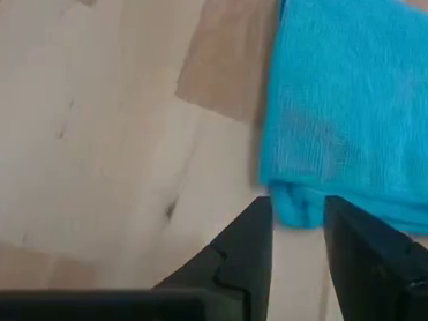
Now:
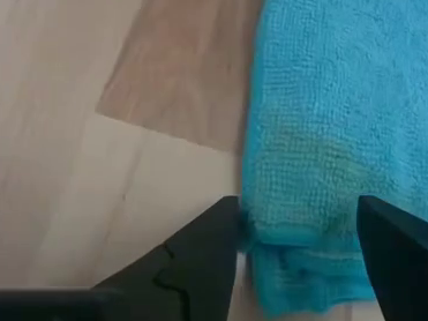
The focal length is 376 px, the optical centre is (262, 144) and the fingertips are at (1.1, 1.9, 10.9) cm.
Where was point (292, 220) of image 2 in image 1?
[297, 168]
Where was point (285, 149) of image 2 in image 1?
[291, 125]
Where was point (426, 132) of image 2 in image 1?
[382, 121]
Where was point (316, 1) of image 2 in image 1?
[313, 31]
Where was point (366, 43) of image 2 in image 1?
[344, 60]
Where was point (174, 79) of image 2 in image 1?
[221, 76]
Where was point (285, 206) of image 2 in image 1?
[292, 159]
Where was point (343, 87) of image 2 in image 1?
[330, 88]
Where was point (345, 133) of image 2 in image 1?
[331, 118]
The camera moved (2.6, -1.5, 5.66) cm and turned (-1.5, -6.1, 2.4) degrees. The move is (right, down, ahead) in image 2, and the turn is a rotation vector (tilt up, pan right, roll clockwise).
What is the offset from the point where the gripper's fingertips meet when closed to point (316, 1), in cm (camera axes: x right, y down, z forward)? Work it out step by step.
Match in image 1: (313, 31)
Lens distortion: small
Without the rotation = (313, 31) rotated by (1.5, 6.1, -2.4) degrees = (350, 15)
Shift in x = 350 - 316 = 34 px
Pixels from centre = 350 - 262 = 88 px
Depth = (focal length × move right - pixels from centre × move ahead) / shift = (376 × 2.6 - 88 × 5.66) / 34 = (977.6 - 498.08) / 34 = 479.52 / 34 = 14.1 cm
Right of the camera = (x - centre x) × depth / focal length = (316 - 262) × 14.1 / 376 = 2.0 cm
Down from the camera = (y - centre y) × depth / focal length = (1 - 144) × 14.1 / 376 = -5.4 cm
Offset = (right, down, depth) - fingertips = (2.0, -5.4, 14.1) - (1.1, 1.9, 10.9) = (0.9, -7.3, 3.2) cm
Between the fingers? no
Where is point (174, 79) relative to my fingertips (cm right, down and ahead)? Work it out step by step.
Match in image 1: (221, 76)
Lens distortion: small
Without the rotation = (221, 76) rotated by (1.5, 6.1, -2.4) degrees = (258, 67)
Shift in x = 258 - 174 = 84 px
Pixels from centre = 258 - 262 = -4 px
Depth = (focal length × move right - pixels from centre × move ahead) / shift = (376 × 2.6 - (-4) × 5.66) / 84 = (977.6 - (-22.64)) / 84 = 1000.24 / 84 = 11.9 cm
Right of the camera = (x - centre x) × depth / focal length = (174 - 262) × 11.9 / 376 = -2.8 cm
Down from the camera = (y - centre y) × depth / focal length = (79 - 144) × 11.9 / 376 = -2.1 cm
Offset = (right, down, depth) - fingertips = (-2.8, -2.1, 11.9) - (1.1, 1.9, 10.9) = (-3.9, -4.0, 1.0) cm
Between the fingers? no
